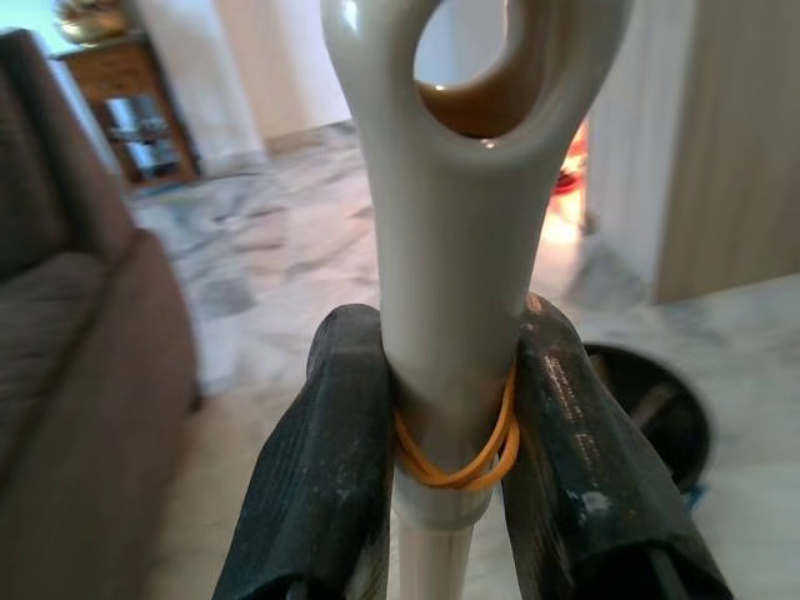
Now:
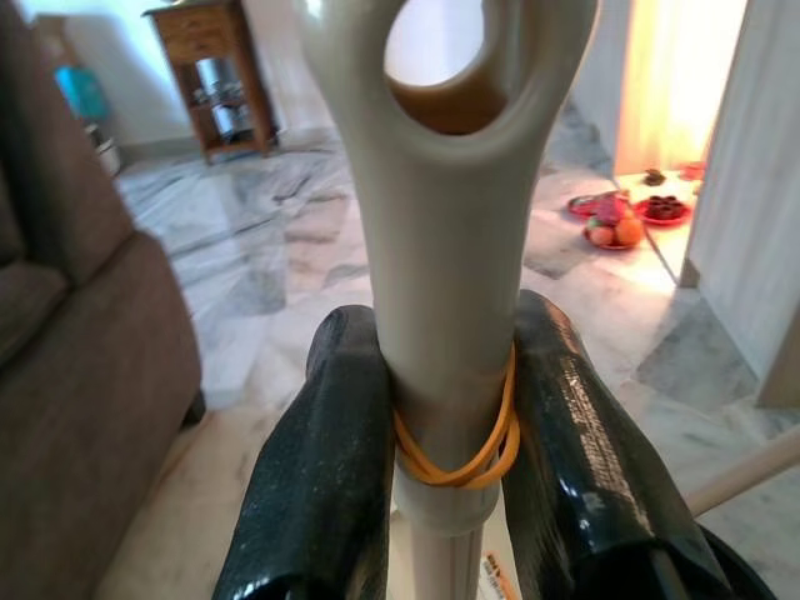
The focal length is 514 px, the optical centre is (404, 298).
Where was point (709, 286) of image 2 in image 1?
[604, 228]
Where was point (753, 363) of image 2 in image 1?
[645, 275]
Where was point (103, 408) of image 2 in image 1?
[145, 375]
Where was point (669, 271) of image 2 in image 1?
[571, 225]
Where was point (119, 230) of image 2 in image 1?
[127, 228]
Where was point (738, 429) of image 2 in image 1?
[642, 322]
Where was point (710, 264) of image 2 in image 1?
[602, 211]
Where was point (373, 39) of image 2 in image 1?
moved
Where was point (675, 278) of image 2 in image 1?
[578, 228]
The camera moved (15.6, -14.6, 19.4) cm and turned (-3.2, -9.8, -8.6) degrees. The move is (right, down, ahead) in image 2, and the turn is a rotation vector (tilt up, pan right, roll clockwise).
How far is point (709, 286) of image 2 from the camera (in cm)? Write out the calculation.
Match in image 1: (604, 228)
Lens distortion: small
Without the rotation = (604, 228) rotated by (3.2, 9.8, 8.6) degrees = (727, 232)
Shift in y = 232 - 286 = -54 px
Pixels from centre = 232 - 298 = -66 px
Depth = (focal length * move down - pixels from centre * move ahead) / shift = (514 * (-14.6) - (-66) * 19.4) / (-54) = (-7504.4 - (-1280.4)) / (-54) = -6224 / (-54) = 115.3 cm
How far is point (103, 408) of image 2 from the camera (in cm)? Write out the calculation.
Match in image 1: (145, 375)
Lens distortion: small
Without the rotation = (145, 375) rotated by (3.2, 9.8, 8.6) degrees = (242, 311)
Shift in x = 242 - 103 = 139 px
Pixels from centre = 242 - 404 = -162 px
Depth = (focal length * move right - pixels from centre * move ahead) / shift = (514 * 15.6 - (-162) * 19.4) / 139 = (8018.4 - (-3142.8)) / 139 = 11161.2 / 139 = 80.3 cm
